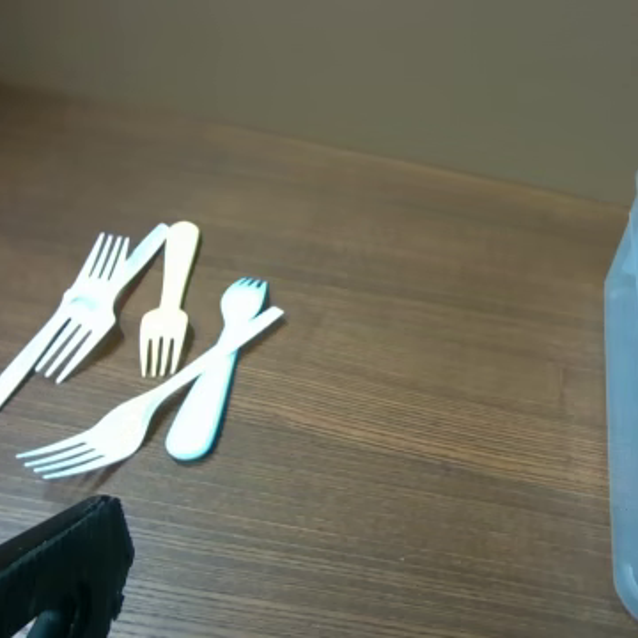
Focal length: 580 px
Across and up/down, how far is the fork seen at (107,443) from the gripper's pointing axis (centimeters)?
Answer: 14.5 centimetres left / 10.5 centimetres down
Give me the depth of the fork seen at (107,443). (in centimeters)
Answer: 27.9 centimetres
